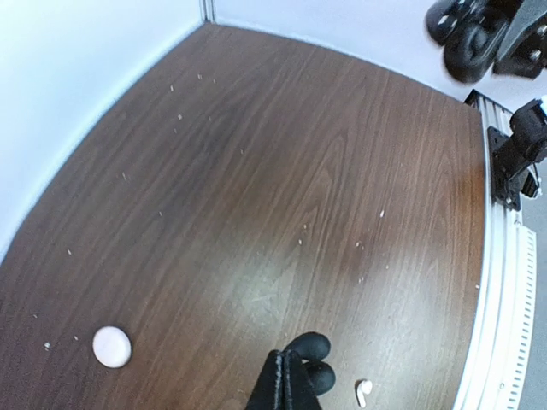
Depth estimate for the spot at (166, 373), please. Tell me briefly.

The spot at (166, 373) sits 282 millimeters from the camera.

Check if the spot at (67, 337) is closer to camera than the spot at (91, 178). Return a boolean.

true

does the spot at (251, 334) exceed 600 millimeters in distance from the camera
Return a boolean.

false

Which one is less deep in the scene, the spot at (151, 381) or the spot at (154, 129)? Use a full sentence.

Of the two, the spot at (151, 381) and the spot at (154, 129), the one nearest the camera is the spot at (151, 381).

How far is the spot at (337, 252) from me, looking through this camera? Use a full sentence.

The camera sees the spot at (337, 252) at a depth of 360 millimeters.

how far between the spot at (337, 252) and the spot at (91, 178)
Use a full sentence.

The distance from the spot at (337, 252) to the spot at (91, 178) is 390 millimeters.

